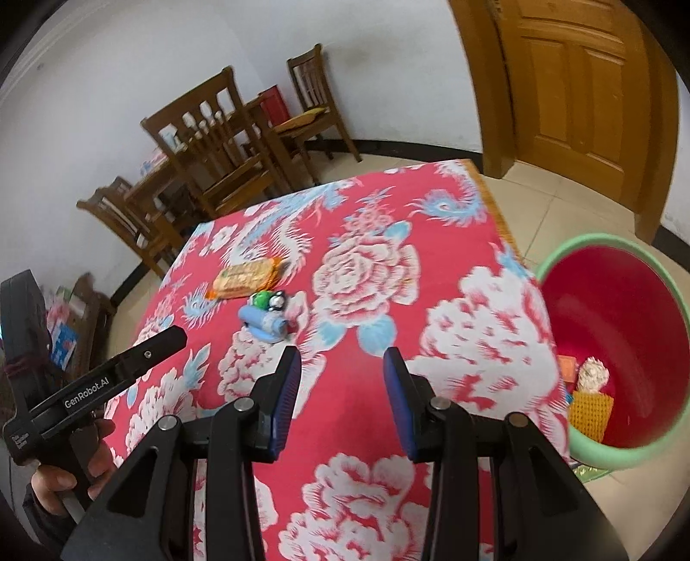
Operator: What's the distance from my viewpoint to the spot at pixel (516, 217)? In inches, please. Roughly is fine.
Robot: Approximately 37 in.
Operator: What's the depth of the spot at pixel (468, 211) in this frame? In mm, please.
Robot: Roughly 266 mm from the viewpoint.
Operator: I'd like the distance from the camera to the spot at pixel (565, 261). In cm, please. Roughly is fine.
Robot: Roughly 22 cm.
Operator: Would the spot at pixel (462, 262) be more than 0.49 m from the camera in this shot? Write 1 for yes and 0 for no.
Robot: 0
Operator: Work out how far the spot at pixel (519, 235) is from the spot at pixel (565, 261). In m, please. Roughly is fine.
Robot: Somewhere around 0.83 m.
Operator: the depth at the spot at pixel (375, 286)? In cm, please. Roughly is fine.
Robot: About 25 cm from the camera.
